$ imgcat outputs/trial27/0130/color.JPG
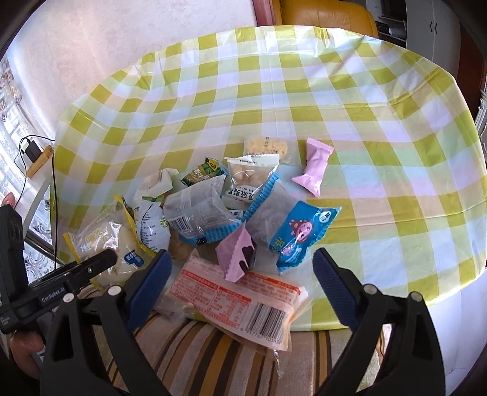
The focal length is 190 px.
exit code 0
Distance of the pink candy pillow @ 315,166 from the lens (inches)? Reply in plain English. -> The camera is separated from the pink candy pillow @ 315,166 by 8.1 inches.
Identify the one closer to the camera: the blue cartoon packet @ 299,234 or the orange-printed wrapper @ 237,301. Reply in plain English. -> In the comparison between the blue cartoon packet @ 299,234 and the orange-printed wrapper @ 237,301, the closer to the camera is the orange-printed wrapper.
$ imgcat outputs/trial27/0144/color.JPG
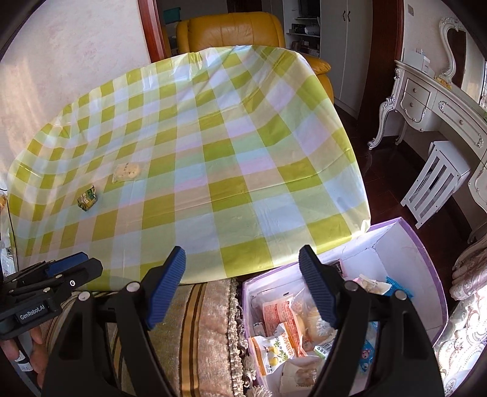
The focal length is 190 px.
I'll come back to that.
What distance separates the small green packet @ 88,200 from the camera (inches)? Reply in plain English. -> As far as I can tell, the small green packet @ 88,200 is 10.9 inches from the camera.
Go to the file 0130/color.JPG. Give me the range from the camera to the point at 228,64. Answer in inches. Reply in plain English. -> The z-distance from the camera to the point at 228,64 is 16.2 inches.
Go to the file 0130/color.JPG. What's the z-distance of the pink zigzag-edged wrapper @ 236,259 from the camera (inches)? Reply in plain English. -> The depth of the pink zigzag-edged wrapper @ 236,259 is 4.4 inches.
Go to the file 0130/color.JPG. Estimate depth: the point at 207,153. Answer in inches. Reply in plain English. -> The depth of the point at 207,153 is 11.3 inches.
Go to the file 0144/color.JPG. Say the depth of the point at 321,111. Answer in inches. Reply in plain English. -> From where the picture was taken, the point at 321,111 is about 10.1 inches away.
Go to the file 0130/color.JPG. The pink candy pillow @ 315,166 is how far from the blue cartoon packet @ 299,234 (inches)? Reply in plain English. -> The blue cartoon packet @ 299,234 and the pink candy pillow @ 315,166 sit about 3.9 inches from each other.
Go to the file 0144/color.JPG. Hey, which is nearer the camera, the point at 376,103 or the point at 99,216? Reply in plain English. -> Of the two, the point at 376,103 and the point at 99,216, the one nearest the camera is the point at 99,216.
